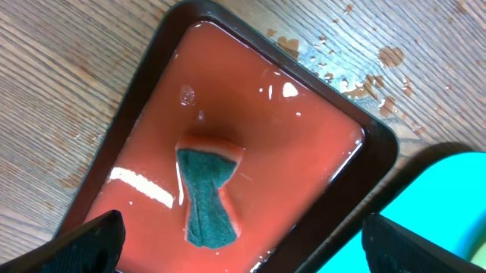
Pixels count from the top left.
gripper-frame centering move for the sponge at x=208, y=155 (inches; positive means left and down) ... (1.0, 0.9)
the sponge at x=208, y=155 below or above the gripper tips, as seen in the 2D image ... above
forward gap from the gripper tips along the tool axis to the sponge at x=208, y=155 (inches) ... 3.6
